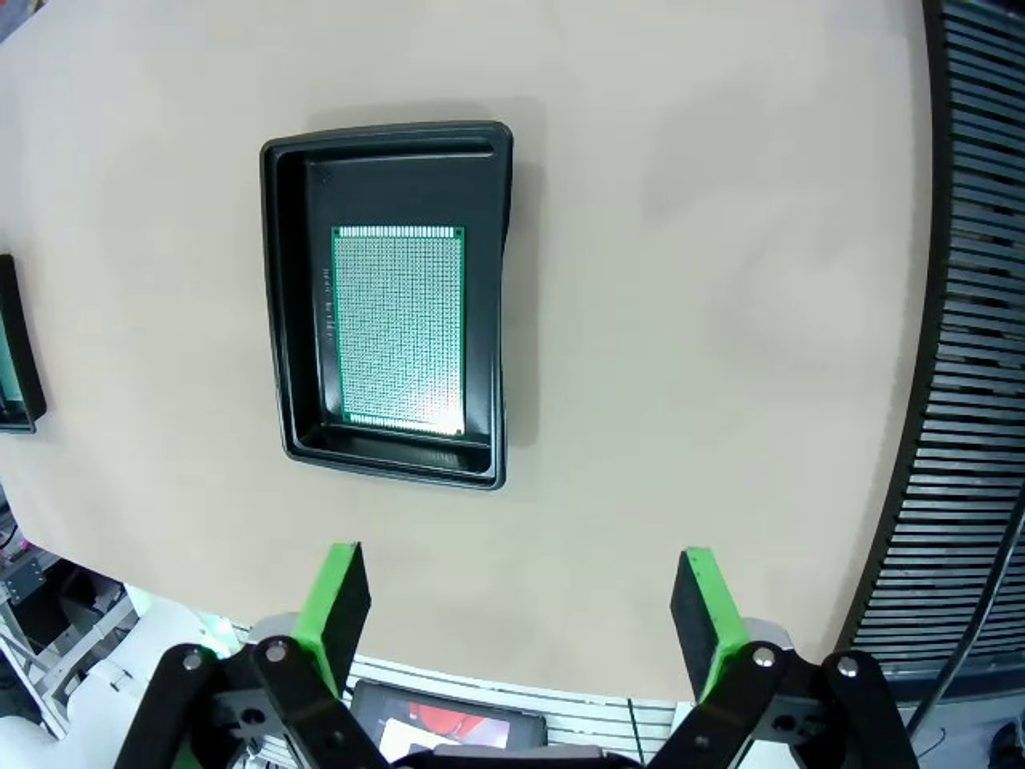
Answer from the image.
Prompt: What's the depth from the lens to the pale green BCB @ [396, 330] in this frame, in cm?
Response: 32.0cm

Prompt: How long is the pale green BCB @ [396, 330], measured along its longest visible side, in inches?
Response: 4.7in

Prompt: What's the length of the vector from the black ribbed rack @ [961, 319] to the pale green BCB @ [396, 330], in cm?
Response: 30.6cm

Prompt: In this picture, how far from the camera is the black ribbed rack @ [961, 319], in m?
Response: 0.220m

